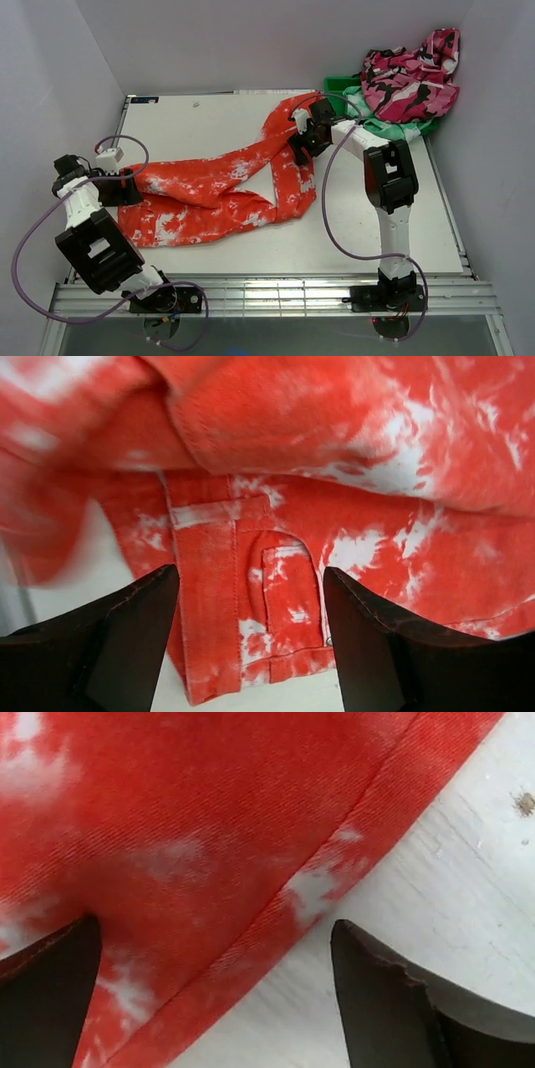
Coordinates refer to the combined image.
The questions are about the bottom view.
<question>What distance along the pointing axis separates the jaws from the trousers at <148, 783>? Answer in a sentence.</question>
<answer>For the fingertips to be even with the trousers at <148, 783>, the arm must advance 18 mm.</answer>
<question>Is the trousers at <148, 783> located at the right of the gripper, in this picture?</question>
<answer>no</answer>
